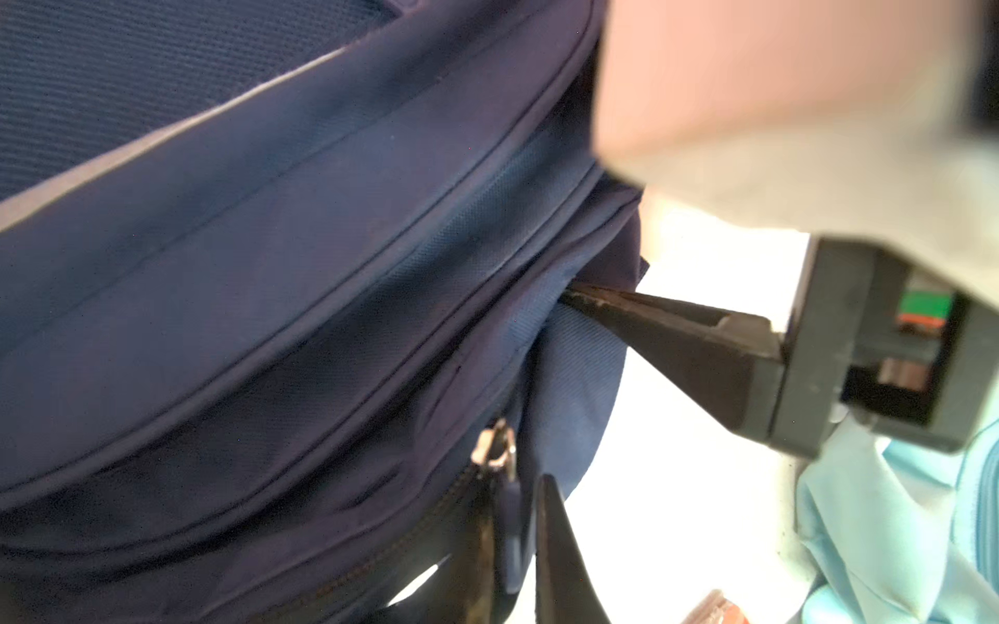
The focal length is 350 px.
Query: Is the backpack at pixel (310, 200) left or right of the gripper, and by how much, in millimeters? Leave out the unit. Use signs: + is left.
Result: 45
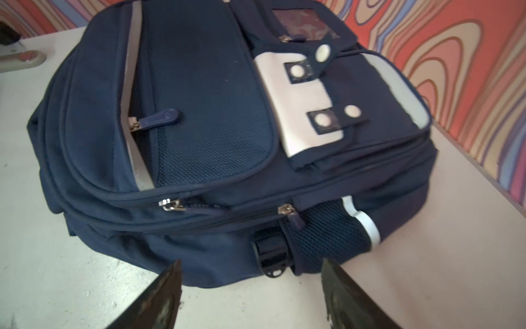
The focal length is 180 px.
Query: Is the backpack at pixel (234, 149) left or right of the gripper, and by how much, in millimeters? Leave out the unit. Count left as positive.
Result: 20
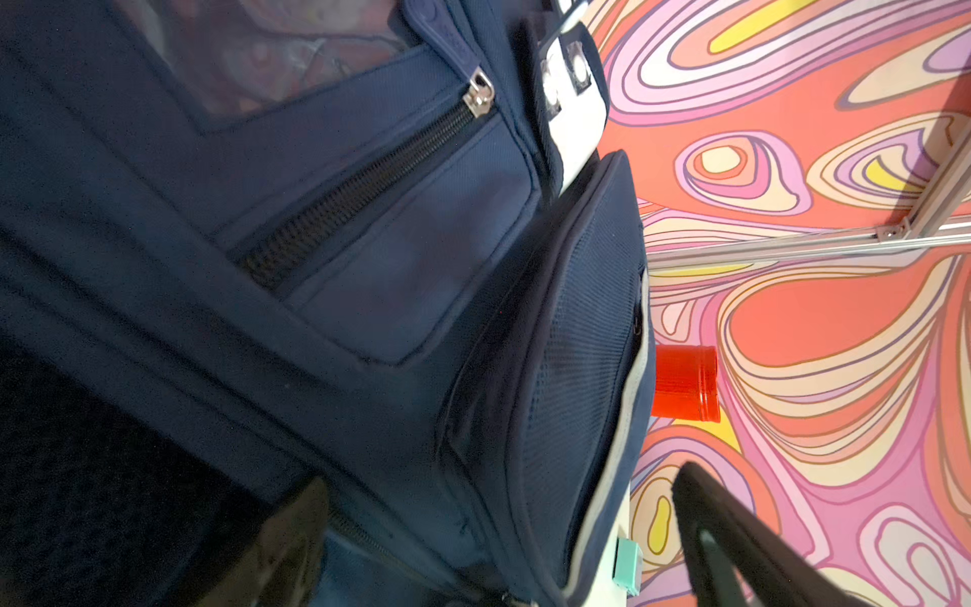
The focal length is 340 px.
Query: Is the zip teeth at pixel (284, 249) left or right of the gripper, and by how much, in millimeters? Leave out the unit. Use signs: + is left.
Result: 46
